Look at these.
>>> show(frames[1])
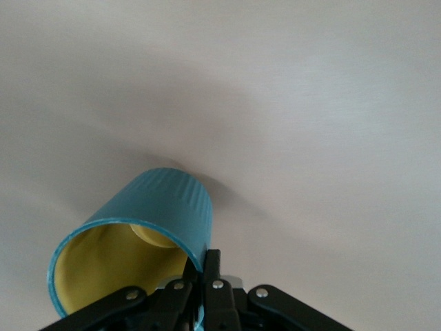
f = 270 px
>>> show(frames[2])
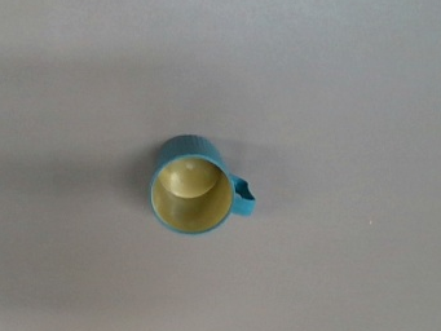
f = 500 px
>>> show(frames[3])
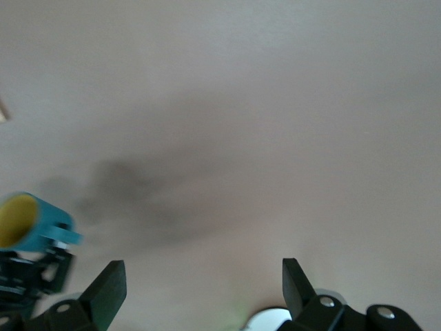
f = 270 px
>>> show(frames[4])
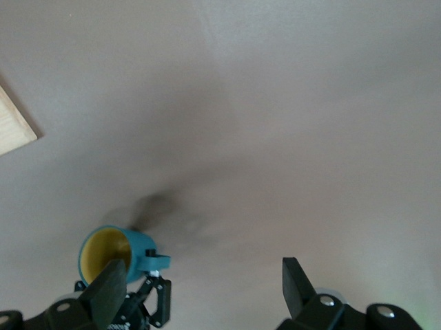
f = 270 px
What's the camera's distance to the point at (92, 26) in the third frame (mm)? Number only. 432
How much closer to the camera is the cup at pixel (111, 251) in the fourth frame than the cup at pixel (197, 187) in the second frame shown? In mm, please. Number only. 186
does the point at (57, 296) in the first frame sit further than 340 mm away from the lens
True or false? false
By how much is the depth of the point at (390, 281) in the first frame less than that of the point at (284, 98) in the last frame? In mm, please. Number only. 93
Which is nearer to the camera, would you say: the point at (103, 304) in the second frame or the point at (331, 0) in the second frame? point at (331, 0) in the second frame
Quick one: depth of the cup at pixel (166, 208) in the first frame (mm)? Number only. 146
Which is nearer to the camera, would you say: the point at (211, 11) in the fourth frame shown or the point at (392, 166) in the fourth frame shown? point at (211, 11) in the fourth frame shown
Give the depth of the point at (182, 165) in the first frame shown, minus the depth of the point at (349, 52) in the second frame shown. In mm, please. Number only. -307
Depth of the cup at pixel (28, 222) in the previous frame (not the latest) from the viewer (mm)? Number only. 375
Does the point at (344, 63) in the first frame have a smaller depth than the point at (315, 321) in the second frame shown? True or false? true
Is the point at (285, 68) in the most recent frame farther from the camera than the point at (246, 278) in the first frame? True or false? true
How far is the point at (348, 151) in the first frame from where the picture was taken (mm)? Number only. 226
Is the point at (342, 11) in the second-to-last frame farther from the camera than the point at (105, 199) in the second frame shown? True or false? false
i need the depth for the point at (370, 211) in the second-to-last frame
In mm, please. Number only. 571
